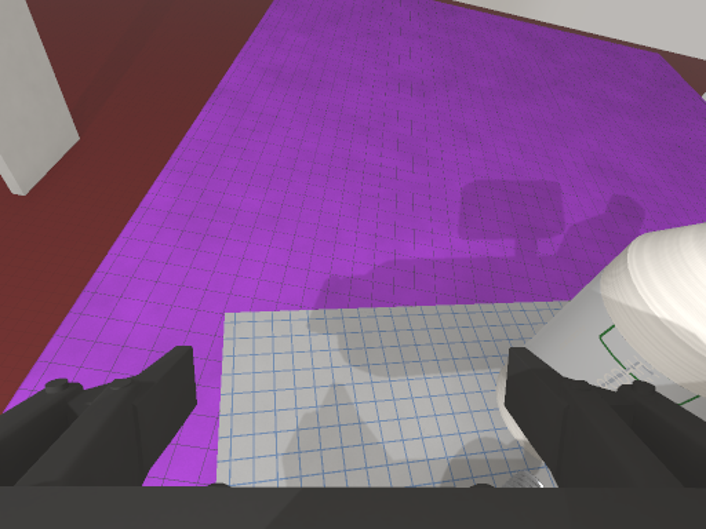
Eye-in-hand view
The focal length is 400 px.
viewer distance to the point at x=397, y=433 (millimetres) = 212
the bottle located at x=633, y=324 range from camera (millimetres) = 148
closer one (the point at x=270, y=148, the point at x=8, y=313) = point at x=270, y=148
